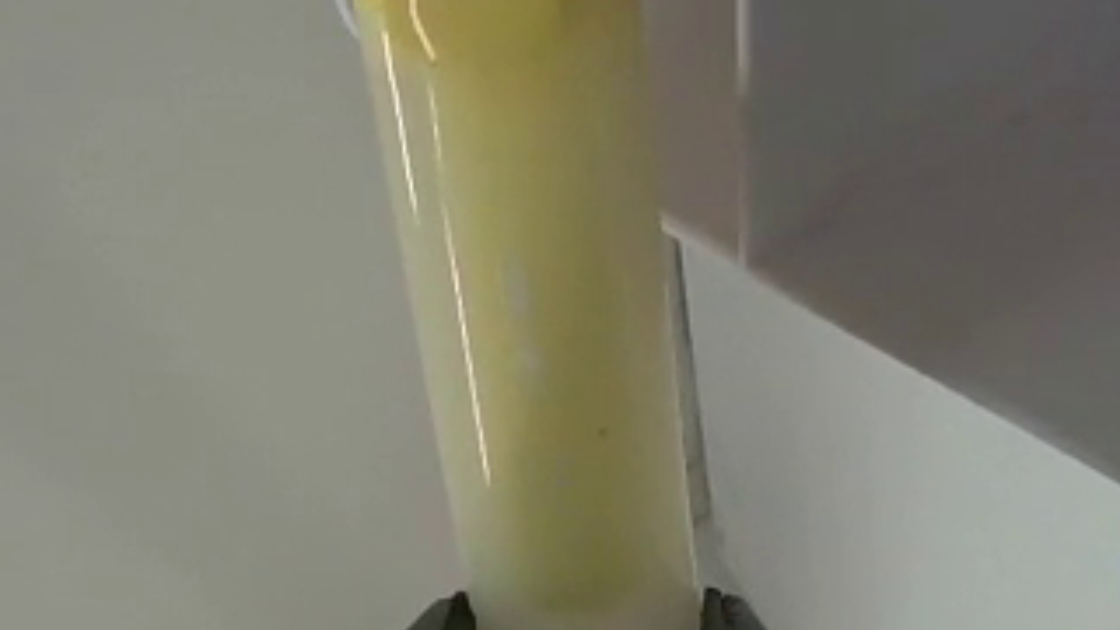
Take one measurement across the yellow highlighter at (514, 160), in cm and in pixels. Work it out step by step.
True size: about 2.2 cm
Endpoints: (391, 172), (649, 148)
Apparent size = sqrt((649 - 391)^2 + (172 - 148)^2) = 259 px
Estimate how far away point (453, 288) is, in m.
0.12
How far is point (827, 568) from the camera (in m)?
0.74
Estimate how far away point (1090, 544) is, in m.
0.40
